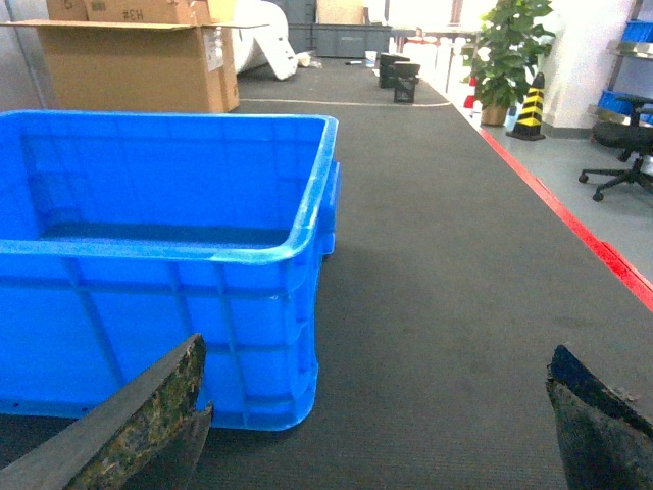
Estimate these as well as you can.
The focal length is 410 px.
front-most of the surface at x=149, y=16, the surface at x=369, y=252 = surface at x=369, y=252
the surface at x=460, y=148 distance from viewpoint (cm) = 100.0
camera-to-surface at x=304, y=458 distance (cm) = 30.6
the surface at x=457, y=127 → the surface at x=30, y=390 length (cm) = 114.8
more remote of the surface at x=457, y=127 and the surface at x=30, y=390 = surface at x=457, y=127
